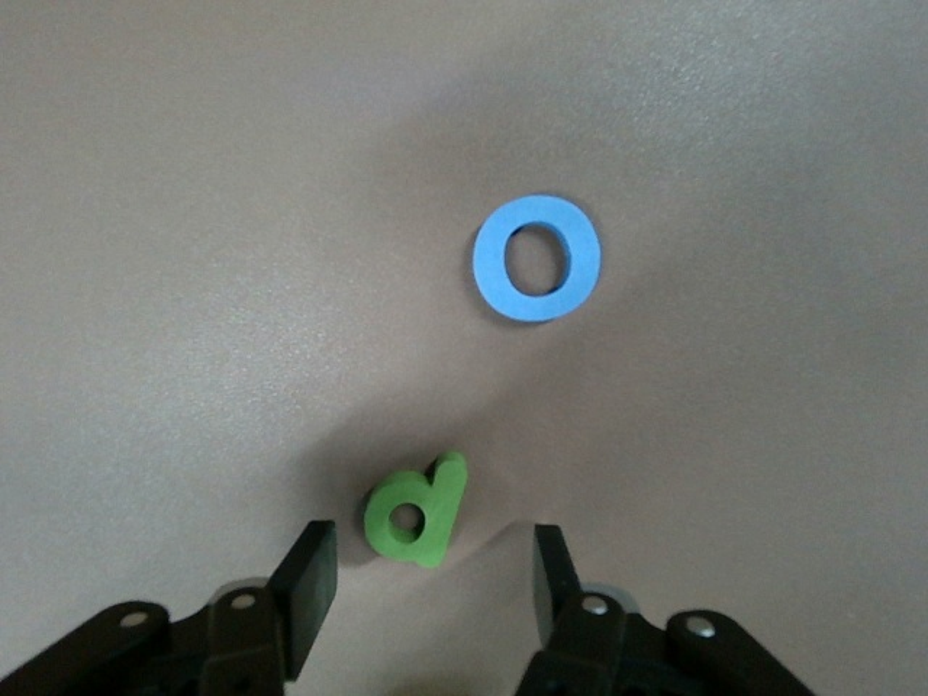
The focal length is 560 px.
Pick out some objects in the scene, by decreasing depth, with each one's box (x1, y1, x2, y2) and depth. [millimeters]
1. green letter d: [364, 452, 467, 567]; 152 mm
2. blue letter o: [473, 194, 602, 322]; 140 mm

